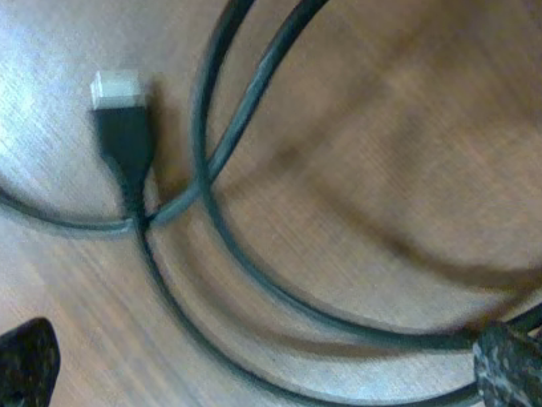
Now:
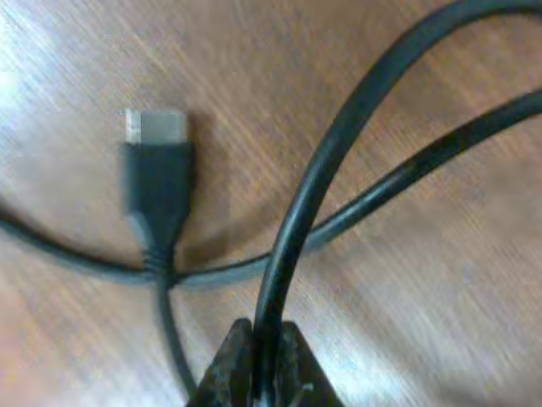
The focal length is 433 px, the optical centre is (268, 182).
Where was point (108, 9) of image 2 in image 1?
[103, 42]
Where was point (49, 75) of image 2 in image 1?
[56, 94]
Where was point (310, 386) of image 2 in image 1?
on the gripper
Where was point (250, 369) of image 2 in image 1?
on the gripper
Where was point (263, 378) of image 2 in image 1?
on the gripper
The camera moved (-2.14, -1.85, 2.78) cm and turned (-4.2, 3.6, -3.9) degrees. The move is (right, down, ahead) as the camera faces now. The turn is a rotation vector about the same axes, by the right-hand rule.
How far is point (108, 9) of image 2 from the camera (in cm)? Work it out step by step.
Match in image 1: (103, 42)
Lens distortion: small
Without the rotation = (103, 42) rotated by (4.2, -3.6, 3.9) degrees = (77, -11)
Shift in x = 77 − 108 = -31 px
Pixels from centre = 77 − 268 = -191 px
Depth = (focal length × move right − pixels from centre × move ahead) ÷ shift = (433 × (-2.14) − (-191) × 2.78) ÷ (-31) = (-926.62 − (-530.98)) ÷ (-31) = -395.64 ÷ (-31) = 12.8 cm
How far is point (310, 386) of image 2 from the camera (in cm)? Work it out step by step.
Match in image 1: it moves with the camera, so can't triangulate
Depth ≈ 6.4 cm
